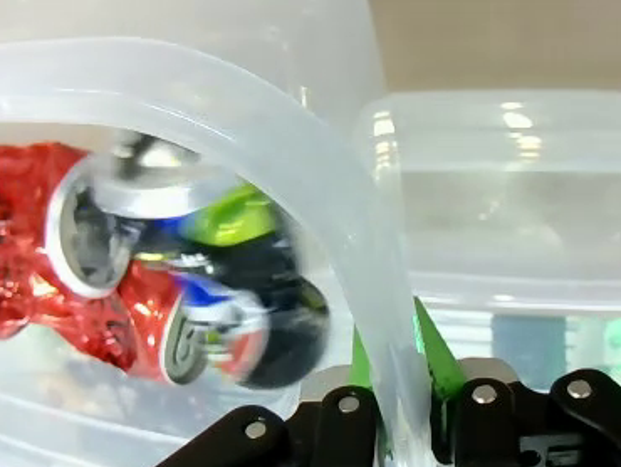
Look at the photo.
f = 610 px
Ranking point (579,318) and point (490,96) by distance from the camera, which comes out farther? point (579,318)
ok so point (564,59) and the basket at (601,214), which one is further away from the camera in this shot basket at (601,214)
How far does point (573,7) lie from the point of view of this shot in cm? Leave out the unit. 26.8
Which has more distance from the camera: point (450,34) or point (445,224)? point (445,224)
Work out how far point (578,252) is from the camera's viewpoint. Measure in cm. Leave out the unit. 36.4
